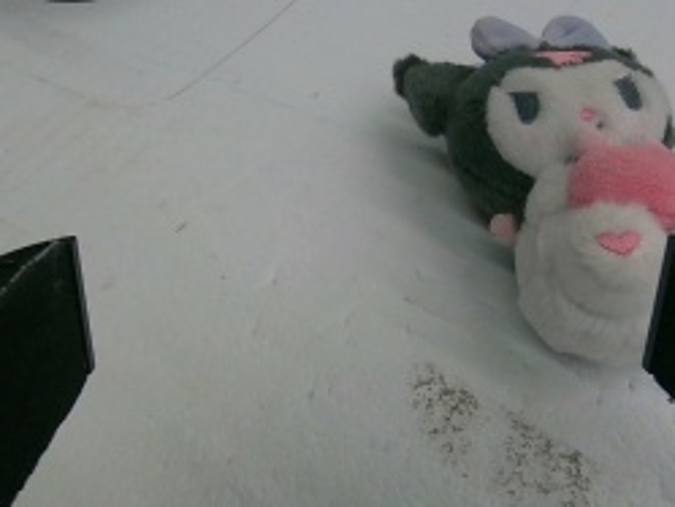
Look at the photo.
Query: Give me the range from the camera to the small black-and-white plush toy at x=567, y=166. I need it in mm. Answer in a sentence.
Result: From the viewpoint of this photo, the small black-and-white plush toy at x=567, y=166 is 154 mm away.
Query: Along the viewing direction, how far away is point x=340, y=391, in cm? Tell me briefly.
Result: The camera sees point x=340, y=391 at a depth of 16.7 cm.
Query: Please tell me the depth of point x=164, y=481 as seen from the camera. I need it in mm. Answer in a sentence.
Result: From where the picture was taken, point x=164, y=481 is about 152 mm away.
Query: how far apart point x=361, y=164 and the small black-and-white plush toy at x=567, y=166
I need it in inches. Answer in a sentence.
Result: The estimated distance from the small black-and-white plush toy at x=567, y=166 to point x=361, y=164 is 3.4 in.
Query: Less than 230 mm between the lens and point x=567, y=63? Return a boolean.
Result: true
